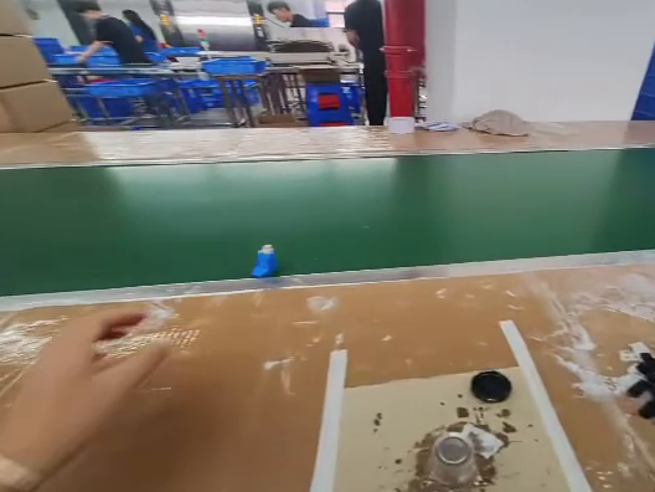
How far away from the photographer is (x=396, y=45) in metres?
1.679

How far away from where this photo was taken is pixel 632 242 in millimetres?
1407

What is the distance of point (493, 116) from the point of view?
1146 millimetres

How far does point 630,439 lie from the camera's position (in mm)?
278

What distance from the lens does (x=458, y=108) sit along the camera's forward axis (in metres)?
1.228

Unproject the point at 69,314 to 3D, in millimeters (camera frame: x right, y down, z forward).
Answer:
(-282, 99, 573)

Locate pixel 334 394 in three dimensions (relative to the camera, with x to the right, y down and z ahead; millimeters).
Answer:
(11, 171, 379)

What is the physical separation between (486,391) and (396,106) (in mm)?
1884

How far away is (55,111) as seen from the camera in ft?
6.943

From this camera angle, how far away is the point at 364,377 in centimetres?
38.7

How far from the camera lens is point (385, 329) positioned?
1.437 ft

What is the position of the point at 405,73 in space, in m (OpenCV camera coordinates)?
(0.347, -1.057, 1.728)

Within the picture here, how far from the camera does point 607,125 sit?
1140mm
